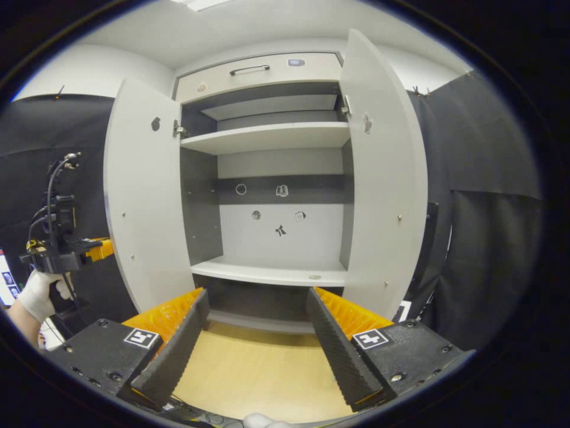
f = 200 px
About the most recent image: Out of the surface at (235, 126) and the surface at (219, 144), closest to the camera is the surface at (219, 144).
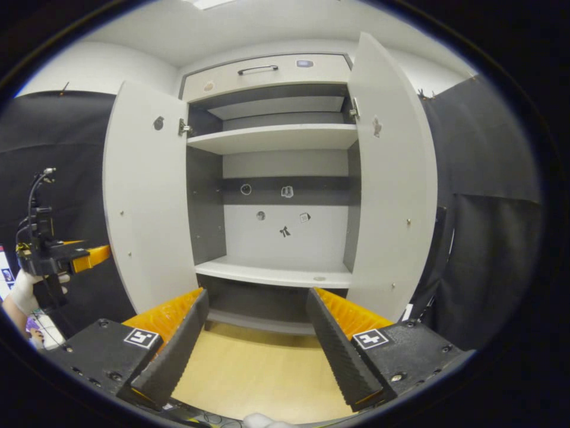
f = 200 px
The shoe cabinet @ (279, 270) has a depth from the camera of 40.1 cm.
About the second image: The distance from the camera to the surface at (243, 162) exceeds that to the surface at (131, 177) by 26.6 cm.
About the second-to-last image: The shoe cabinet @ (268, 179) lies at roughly 47.0 cm from the camera.
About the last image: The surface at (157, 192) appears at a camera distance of 26.9 cm.
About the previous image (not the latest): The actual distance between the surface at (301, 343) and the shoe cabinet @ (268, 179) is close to 49.7 cm.
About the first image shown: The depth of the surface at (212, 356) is 32.2 cm.
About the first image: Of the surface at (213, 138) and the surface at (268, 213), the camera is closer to the surface at (213, 138).
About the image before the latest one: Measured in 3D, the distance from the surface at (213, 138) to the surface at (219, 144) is 4.6 cm.
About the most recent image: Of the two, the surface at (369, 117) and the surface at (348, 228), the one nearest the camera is the surface at (369, 117).
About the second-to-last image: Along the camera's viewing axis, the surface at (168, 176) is 30.1 cm out.
